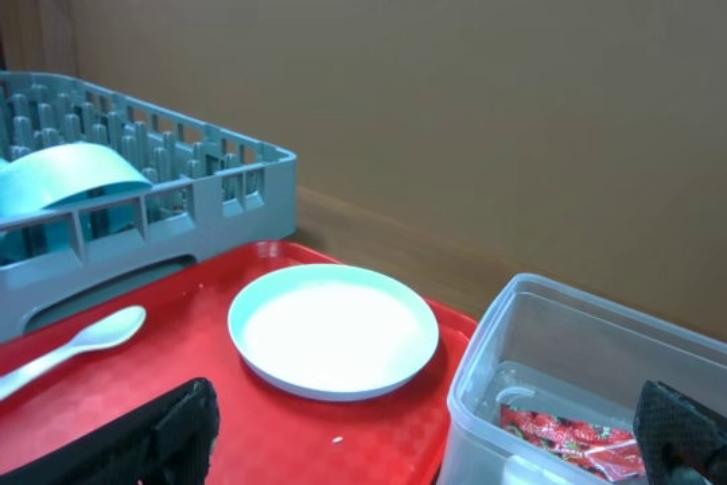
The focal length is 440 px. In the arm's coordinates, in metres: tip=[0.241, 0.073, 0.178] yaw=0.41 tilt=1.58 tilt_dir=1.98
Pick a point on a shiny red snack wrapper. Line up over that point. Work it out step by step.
Shiny red snack wrapper: at (597, 446)
Spot straight below the gripper: below the picture
Error right in the picture ~ 0.164 m
Error up in the picture ~ 0.160 m
Picture right, in the arm's axes = (cos(yaw), sin(yaw)) = (cos(0.41), sin(0.41)) = (0.917, 0.399)
Picture up, in the arm's axes = (-sin(yaw), cos(yaw)) = (-0.399, 0.917)
Move = error right * picture right + error up * picture up = 0.164 * (0.917, 0.399) + 0.160 * (-0.399, 0.917) = (0.087, 0.212) m
Goal = tip + move = (0.241, 0.073) + (0.087, 0.212) = (0.328, 0.285) m
Length of the move = sqrt(0.087**2 + 0.212**2) = 0.229 m
Lined up already (within 0.02 m)? 0.229 >= 0.02, so no
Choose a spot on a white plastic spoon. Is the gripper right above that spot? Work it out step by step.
White plastic spoon: at (112, 330)
Spot straight below the gripper: below the picture
Error right in the picture ~ -0.214 m
Error up in the picture ~ 0.205 m
Picture right, in the arm's axes = (cos(yaw), sin(yaw)) = (cos(0.41), sin(0.41)) = (0.917, 0.399)
Picture up, in the arm's axes = (-sin(yaw), cos(yaw)) = (-0.399, 0.917)
Move = error right * picture right + error up * picture up = -0.214 * (0.917, 0.399) + 0.205 * (-0.399, 0.917) = (-0.278, 0.103) m
Goal = tip + move = (0.241, 0.073) + (-0.278, 0.103) = (-0.037, 0.176) m
Length of the move = sqrt((-0.278)**2 + 0.103**2) = 0.296 m
Lined up (within 0.02 m)? 0.296 >= 0.02, so no
